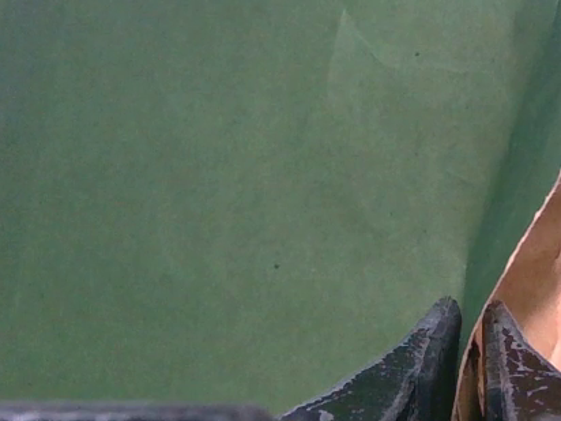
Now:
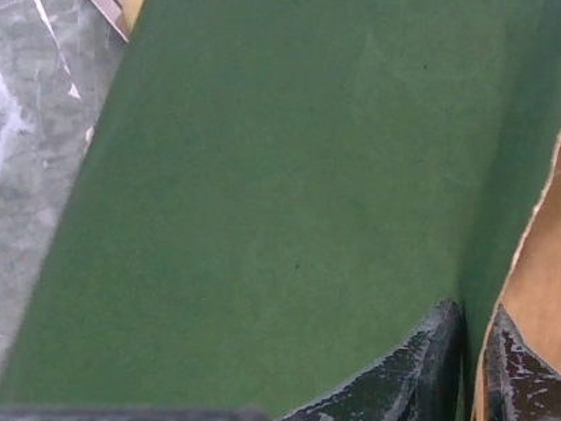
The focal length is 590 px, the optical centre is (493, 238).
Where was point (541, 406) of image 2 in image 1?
on the gripper
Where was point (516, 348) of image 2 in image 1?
on the gripper
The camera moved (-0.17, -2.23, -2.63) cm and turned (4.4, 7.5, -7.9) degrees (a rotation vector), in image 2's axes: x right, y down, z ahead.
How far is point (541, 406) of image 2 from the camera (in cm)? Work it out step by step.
Match in image 1: it moves with the camera, so can't triangulate
Estimated depth ≈ 8.3 cm
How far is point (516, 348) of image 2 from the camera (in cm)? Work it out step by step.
Match in image 1: it moves with the camera, so can't triangulate
Estimated depth ≈ 11.0 cm
